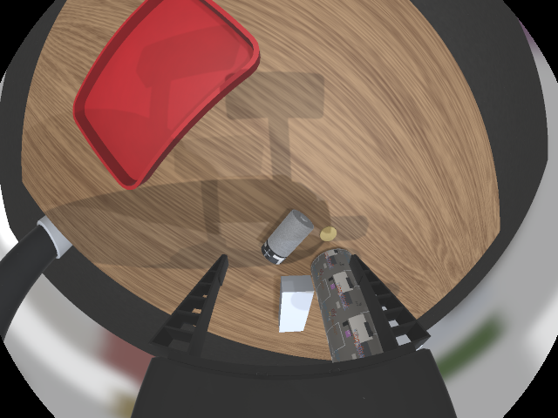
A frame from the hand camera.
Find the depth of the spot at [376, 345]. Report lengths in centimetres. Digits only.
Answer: 9.7
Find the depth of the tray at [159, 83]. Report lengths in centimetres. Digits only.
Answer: 11.7
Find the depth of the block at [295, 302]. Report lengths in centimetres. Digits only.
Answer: 20.8
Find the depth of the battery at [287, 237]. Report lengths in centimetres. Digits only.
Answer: 16.5
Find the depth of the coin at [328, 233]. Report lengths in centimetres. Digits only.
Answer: 19.4
